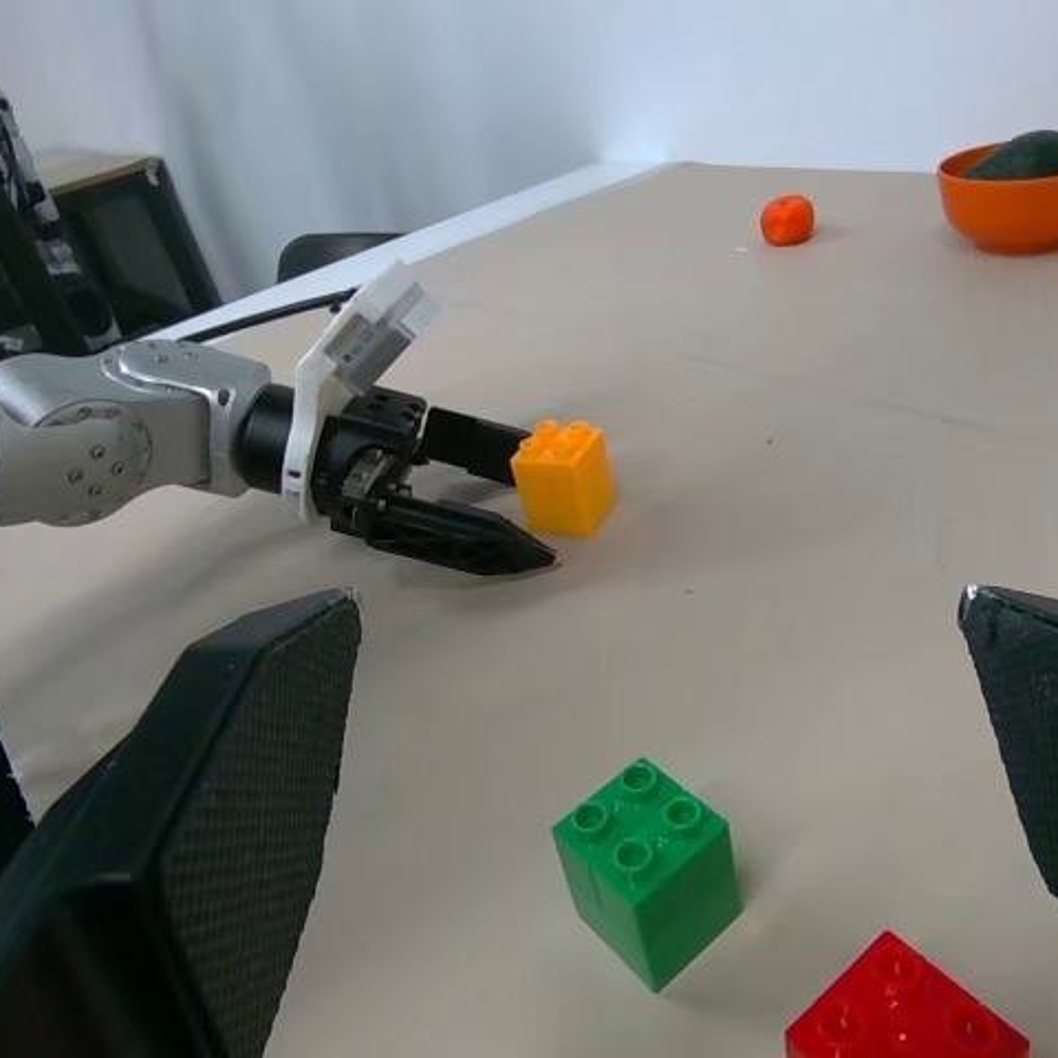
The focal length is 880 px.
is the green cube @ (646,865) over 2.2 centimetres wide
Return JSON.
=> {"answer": true}
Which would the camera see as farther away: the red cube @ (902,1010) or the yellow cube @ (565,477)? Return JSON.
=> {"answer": "yellow cube"}
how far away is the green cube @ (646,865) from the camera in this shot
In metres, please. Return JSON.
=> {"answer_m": 0.19}
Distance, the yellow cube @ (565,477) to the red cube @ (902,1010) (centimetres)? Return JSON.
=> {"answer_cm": 23}
